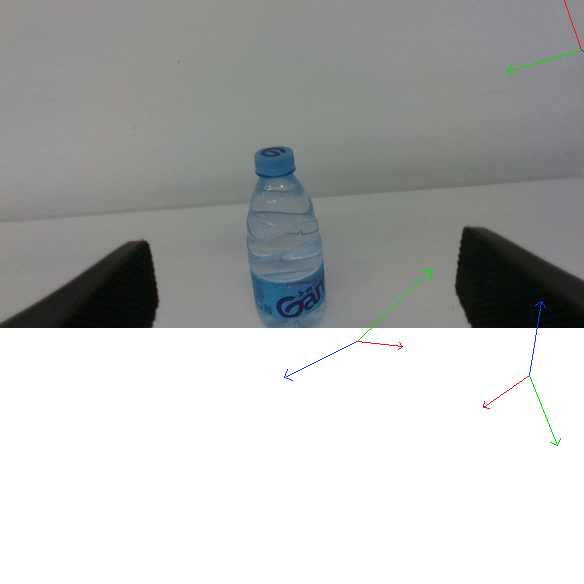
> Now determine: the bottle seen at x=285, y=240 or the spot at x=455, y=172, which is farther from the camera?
the spot at x=455, y=172
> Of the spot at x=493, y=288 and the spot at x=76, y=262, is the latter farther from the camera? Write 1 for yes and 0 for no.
1
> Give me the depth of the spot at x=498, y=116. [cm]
61.2 centimeters
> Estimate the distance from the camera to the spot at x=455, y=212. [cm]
53.3 centimeters
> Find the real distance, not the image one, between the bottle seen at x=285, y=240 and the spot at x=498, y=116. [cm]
45.0 centimeters
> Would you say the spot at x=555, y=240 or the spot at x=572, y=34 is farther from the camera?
the spot at x=572, y=34
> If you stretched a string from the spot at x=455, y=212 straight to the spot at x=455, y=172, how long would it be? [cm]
13.1 centimeters
